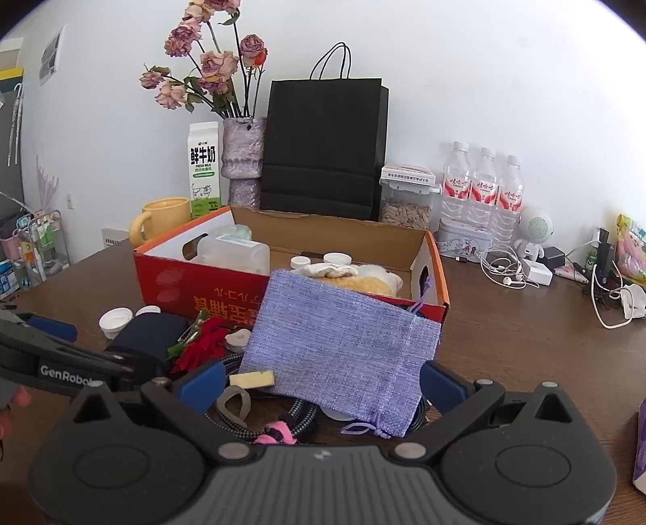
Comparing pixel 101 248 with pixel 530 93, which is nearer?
pixel 530 93

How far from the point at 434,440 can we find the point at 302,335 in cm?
18.5

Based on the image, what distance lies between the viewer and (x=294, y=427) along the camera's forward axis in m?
0.185

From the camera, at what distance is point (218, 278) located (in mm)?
269

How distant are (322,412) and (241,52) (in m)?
0.638

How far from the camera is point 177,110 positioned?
74.8 centimetres

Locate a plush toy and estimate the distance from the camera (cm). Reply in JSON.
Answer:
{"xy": [372, 282], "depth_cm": 27.9}

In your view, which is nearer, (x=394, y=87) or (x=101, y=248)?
(x=394, y=87)

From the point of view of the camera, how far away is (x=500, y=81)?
454 millimetres

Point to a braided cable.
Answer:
(282, 420)

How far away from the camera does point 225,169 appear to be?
64.3cm

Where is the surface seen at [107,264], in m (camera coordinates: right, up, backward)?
(-0.382, 0.047, -0.428)

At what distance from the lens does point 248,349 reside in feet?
0.758

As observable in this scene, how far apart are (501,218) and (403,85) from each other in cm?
36.4

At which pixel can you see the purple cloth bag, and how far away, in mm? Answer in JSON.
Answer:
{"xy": [343, 351], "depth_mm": 226}

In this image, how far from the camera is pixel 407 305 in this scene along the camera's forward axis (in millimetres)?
235

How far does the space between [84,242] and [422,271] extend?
66.29 inches

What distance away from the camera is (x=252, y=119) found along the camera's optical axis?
1.885 feet

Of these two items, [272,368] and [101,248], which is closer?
[272,368]

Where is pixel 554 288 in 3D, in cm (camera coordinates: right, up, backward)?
(44.7, 0.5, -45.7)
